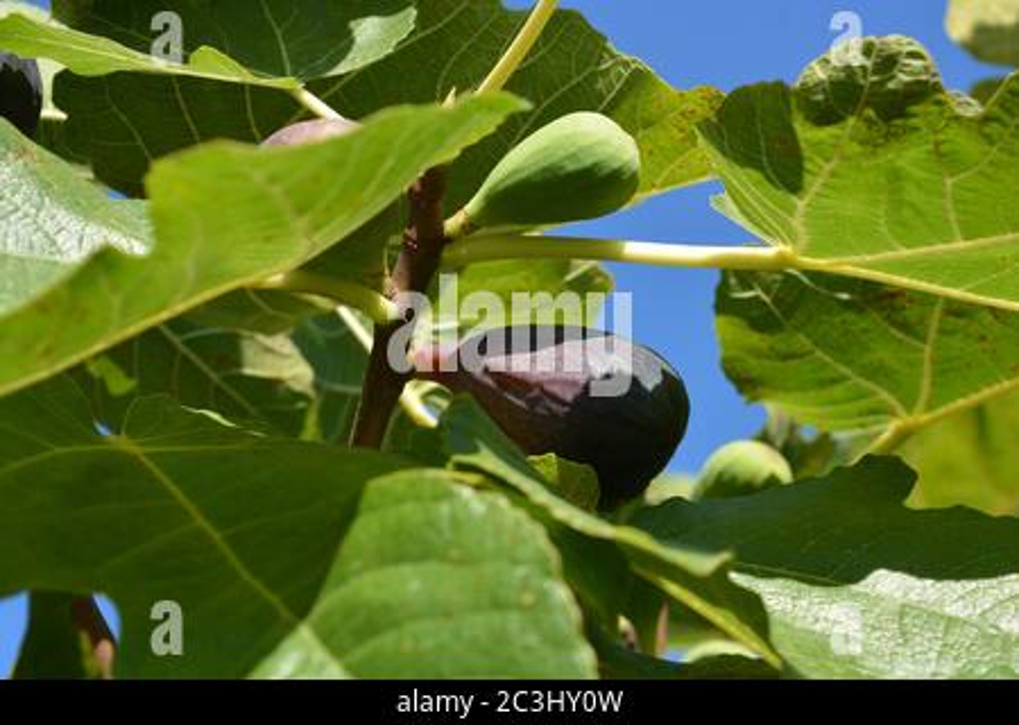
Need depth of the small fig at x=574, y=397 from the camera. 57.7 cm.
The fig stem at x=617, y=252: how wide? 0.4 cm.
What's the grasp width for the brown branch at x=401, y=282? 0.8 cm.
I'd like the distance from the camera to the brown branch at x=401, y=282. 57.3 cm.
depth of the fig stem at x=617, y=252 59.3 cm.
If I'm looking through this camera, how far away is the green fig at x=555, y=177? 55.8 cm.
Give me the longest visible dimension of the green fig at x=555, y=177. 4.6 cm.
